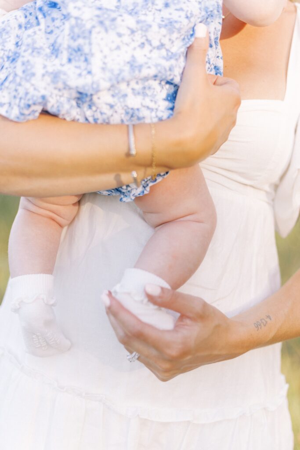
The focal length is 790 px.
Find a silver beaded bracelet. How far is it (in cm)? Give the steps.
Pixel: (132, 152)
Edges: (130, 125), (136, 187)
Apparent span = sqrt((136 - 130)^2 + (187 - 125)^2) = 62 px
Real span: about 6.3 cm
Distance = focal length * real span / apparent span = 790 * 6.3 / 62 = 80.3 cm
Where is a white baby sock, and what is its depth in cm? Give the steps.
Pixel: (37, 314)
Edges: (25, 275), (50, 355)
Apparent span = sqrt((50 - 25)^2 + (355 - 275)^2) = 84 px
Real span: about 9.4 cm
Distance = focal length * real span / apparent span = 790 * 9.4 / 84 = 88.4 cm
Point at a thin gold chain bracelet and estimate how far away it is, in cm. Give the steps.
Pixel: (153, 151)
Edges: (151, 122), (153, 179)
Apparent span = sqrt((153 - 151)^2 + (179 - 122)^2) = 57 px
Real span: about 5.8 cm
Distance = focal length * real span / apparent span = 790 * 5.8 / 57 = 80.4 cm
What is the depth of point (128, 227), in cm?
94.4
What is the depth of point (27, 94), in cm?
77.0
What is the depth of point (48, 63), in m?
0.784
